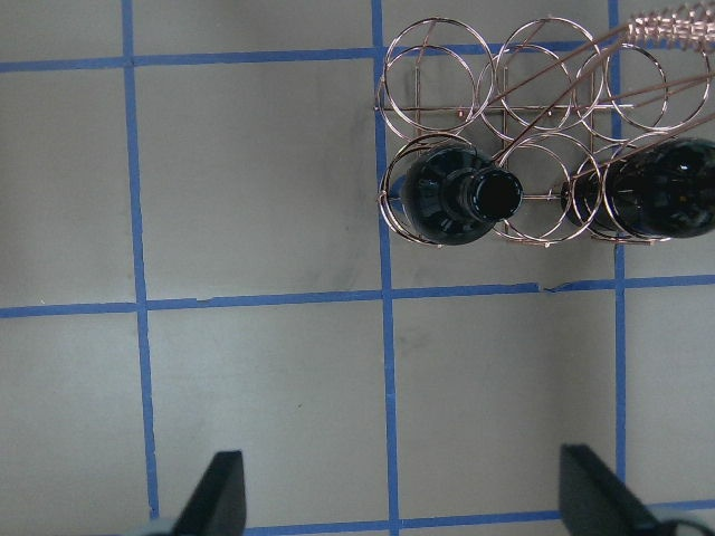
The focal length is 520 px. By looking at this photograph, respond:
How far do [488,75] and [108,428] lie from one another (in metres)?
0.52

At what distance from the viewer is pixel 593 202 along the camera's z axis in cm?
43.4

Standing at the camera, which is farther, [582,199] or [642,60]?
[642,60]

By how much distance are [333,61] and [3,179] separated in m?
0.34

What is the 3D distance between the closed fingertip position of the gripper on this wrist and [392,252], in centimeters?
36.5

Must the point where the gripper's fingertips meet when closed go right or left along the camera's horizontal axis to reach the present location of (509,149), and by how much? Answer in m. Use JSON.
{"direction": "right", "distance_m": 0.108}

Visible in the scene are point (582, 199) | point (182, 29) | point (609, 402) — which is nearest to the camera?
point (582, 199)

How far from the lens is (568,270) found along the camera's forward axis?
524 millimetres

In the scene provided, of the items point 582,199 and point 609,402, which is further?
point 609,402

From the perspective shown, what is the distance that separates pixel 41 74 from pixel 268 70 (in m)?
0.22

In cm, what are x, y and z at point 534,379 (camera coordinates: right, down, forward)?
(17.5, 11.7, 52.9)

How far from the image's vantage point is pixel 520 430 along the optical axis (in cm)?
53.1

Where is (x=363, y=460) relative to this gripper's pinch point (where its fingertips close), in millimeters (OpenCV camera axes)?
(-11, 141, 369)

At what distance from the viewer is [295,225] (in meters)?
0.51

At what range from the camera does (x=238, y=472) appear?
0.14 meters

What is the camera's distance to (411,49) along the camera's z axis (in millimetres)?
503

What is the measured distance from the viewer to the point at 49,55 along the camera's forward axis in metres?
0.50

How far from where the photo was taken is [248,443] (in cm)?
52.3

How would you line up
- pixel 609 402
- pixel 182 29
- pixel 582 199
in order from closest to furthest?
pixel 582 199, pixel 182 29, pixel 609 402

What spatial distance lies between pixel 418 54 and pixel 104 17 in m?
0.31

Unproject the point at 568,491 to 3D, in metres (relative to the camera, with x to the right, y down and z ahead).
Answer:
(0.055, 0.062, 0.140)

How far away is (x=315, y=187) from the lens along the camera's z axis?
20.13 inches

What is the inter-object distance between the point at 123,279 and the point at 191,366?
0.359ft

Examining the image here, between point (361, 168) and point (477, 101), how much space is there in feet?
0.42

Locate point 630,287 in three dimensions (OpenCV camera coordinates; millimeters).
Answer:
(272, 23, 527)

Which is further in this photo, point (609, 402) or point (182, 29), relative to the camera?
point (609, 402)

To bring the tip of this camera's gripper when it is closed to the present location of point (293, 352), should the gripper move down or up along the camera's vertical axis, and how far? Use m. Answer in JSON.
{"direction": "down", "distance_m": 0.028}
